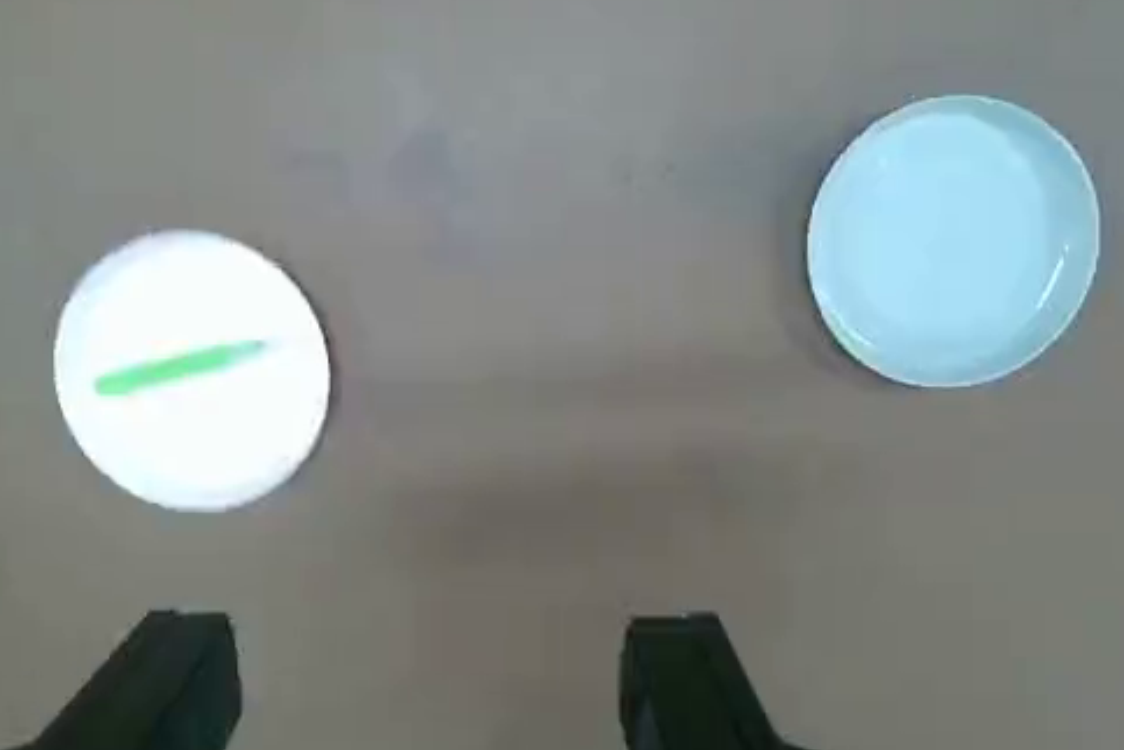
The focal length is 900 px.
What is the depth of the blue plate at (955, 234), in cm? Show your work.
Actual span ≈ 18.5 cm
Opposite edges: (808, 241), (1099, 241)
Span in the image = 1099 - 808 = 291 px
Depth = focal length * actual span / span in the image = 900 * 18.5 / 291 = 57.2 cm
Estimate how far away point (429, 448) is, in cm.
61.1
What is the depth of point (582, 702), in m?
0.63
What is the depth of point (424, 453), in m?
0.61
